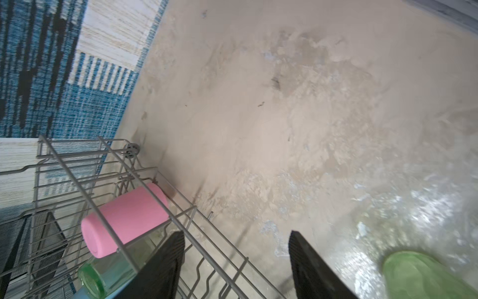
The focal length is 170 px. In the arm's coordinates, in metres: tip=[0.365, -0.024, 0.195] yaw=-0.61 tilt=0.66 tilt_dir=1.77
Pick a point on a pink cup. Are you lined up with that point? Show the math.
Pink cup: pixel (133, 214)
Spot straight below the gripper: (293, 180)
Offset right in the picture ≈ -0.213 m
Offset up in the picture ≈ -0.049 m
Picture right, in the arm's axes = (cos(yaw), sin(yaw)) = (cos(-0.61), sin(-0.61)) = (0.820, -0.573)
Picture up, in the arm's axes = (-sin(yaw), cos(yaw)) = (0.573, 0.820)
Move = offset right × picture right + offset up × picture up = -0.213 × (0.820, -0.573) + (-0.049) × (0.573, 0.820) = (-0.203, 0.082) m
New position = tip + move = (0.365, -0.024) + (-0.203, 0.082) = (0.162, 0.058) m
Distance to move = √((-0.203)² + 0.082²) = 0.219 m
Lined up (within 0.02 m)? 0.219 ≥ 0.02, so no
